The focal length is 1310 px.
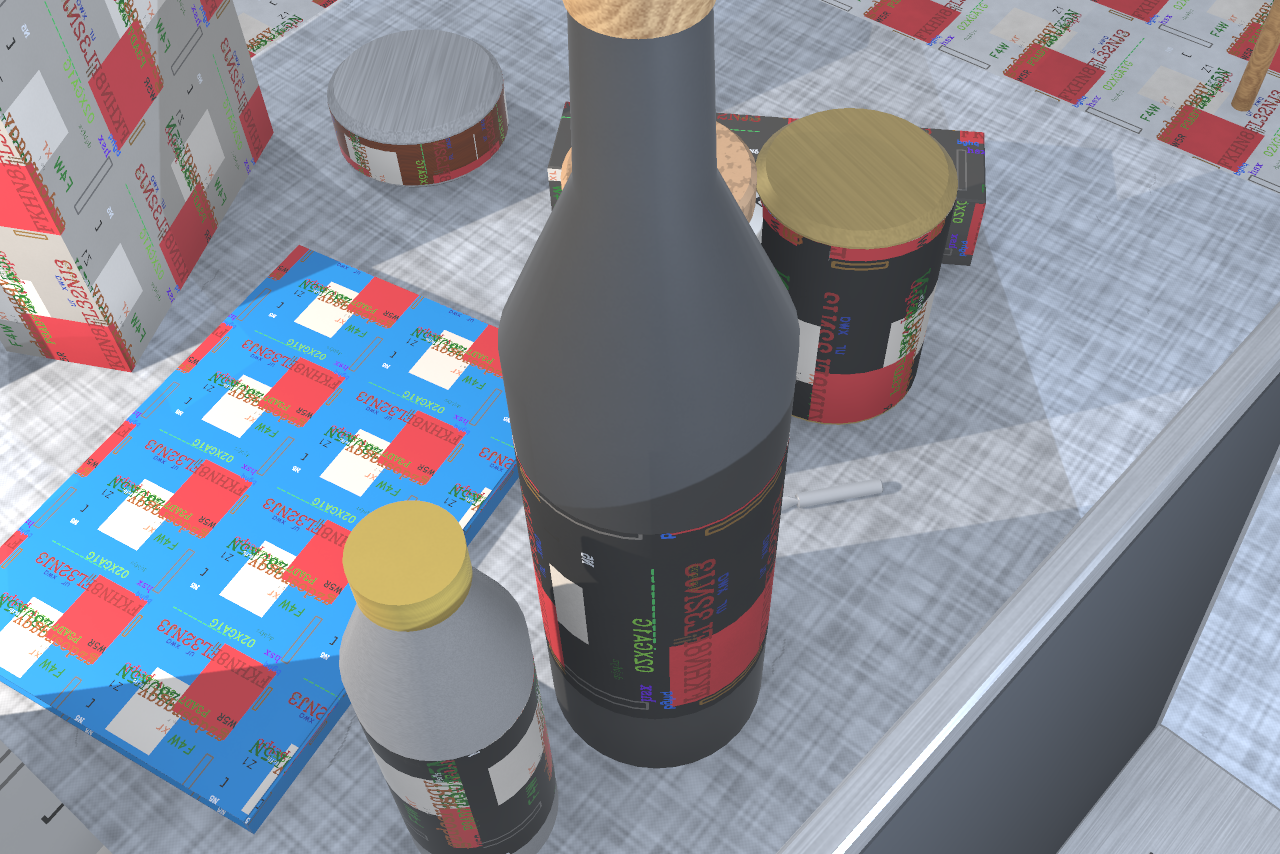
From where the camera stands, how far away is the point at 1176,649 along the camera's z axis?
1.246 feet

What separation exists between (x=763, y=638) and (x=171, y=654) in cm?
21.5

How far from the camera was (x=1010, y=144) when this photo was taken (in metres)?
0.647

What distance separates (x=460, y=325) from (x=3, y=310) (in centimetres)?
19.1

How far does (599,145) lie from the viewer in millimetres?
267

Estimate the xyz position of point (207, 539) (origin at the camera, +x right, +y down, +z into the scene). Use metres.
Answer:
(-0.166, 0.043, 0.504)

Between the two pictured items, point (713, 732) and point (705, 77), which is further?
point (713, 732)

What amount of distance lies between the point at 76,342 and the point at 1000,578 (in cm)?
39.3

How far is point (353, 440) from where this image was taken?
0.531 m

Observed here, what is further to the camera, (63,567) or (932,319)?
(932,319)

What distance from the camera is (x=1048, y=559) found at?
24.5 centimetres

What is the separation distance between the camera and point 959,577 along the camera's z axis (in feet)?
1.638

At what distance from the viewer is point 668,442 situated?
0.307 m

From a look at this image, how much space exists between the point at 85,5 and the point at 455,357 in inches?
7.64

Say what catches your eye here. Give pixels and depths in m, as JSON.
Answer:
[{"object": "book", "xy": [248, 527], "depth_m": 0.507}]

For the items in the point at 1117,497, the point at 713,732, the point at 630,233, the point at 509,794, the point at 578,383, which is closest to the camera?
the point at 1117,497

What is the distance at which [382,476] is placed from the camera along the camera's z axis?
520 mm

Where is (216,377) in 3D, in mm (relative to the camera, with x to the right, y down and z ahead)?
(-178, -21, 553)
